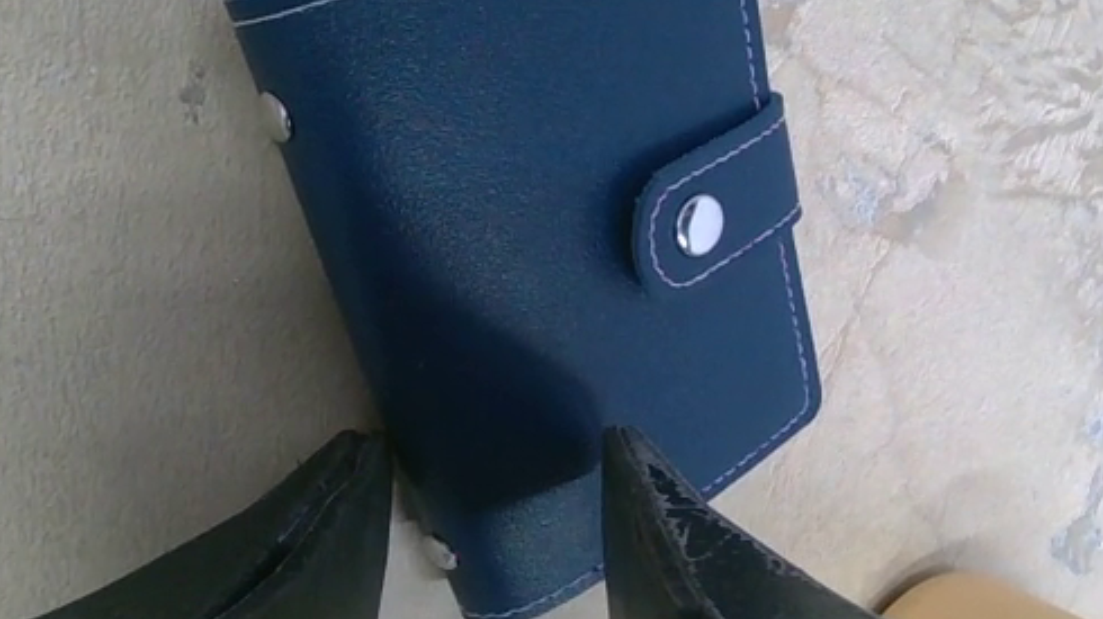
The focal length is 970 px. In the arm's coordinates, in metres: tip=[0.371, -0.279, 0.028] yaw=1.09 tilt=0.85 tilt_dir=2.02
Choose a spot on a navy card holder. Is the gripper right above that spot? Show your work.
Navy card holder: pixel (512, 64)
Spot straight below the gripper: (492, 449)
Offset right in the image ~ -0.003 m
Offset up in the image ~ 0.057 m
Image right, in the arm's axes = (cos(yaw), sin(yaw)) = (cos(1.09), sin(1.09)) = (0.462, 0.887)
Image up, in the arm's axes = (-sin(yaw), cos(yaw)) = (-0.887, 0.462)
Move = offset right * image right + offset up * image up = -0.003 * (0.462, 0.887) + 0.057 * (-0.887, 0.462) = (-0.052, 0.024) m
Target = tip + move = (0.371, -0.279) + (-0.052, 0.024) = (0.319, -0.255) m
Length of the move = sqrt((-0.052)**2 + 0.024**2) = 0.057 m
Lined up (within 0.02 m)? 0.057 >= 0.02, so no
